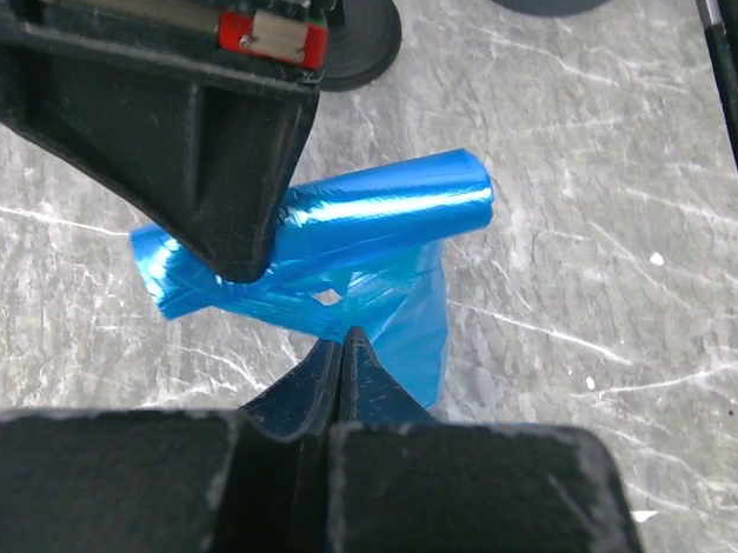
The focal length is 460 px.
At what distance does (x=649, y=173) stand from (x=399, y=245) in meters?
0.29

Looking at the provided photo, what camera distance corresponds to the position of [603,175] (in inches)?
14.06

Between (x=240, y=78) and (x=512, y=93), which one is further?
(x=512, y=93)

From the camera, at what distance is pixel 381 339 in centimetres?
17.9

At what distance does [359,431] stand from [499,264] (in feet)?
1.07

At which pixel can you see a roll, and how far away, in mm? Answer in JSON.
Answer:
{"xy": [387, 208], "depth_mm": 150}

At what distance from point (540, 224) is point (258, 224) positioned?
26.9 centimetres

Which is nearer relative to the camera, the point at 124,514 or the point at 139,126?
the point at 124,514

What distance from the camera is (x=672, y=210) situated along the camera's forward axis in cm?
34.8

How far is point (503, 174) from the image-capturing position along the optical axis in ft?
1.19

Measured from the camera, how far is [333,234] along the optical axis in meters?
0.15

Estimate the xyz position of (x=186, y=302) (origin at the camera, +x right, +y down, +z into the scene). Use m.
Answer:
(-0.060, 0.009, 0.151)

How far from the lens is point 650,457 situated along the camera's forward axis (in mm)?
307

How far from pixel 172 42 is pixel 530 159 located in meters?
0.33

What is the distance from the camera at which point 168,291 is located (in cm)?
14.8

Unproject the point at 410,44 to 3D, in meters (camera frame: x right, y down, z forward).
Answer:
(0.035, -0.200, 0.396)

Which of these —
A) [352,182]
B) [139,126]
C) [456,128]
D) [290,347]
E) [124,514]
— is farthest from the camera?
[456,128]

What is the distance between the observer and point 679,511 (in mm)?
298
